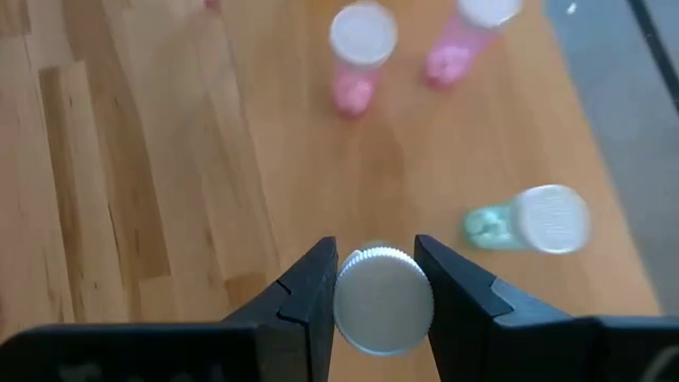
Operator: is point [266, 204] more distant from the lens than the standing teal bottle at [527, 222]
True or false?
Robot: True.
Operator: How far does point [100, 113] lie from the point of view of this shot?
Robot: 0.335 metres.
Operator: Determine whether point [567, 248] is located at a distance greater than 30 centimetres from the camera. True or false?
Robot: False.
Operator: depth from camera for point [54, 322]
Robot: 0.300 metres.
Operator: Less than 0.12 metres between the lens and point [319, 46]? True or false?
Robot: False.
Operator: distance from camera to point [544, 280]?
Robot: 0.189 metres.
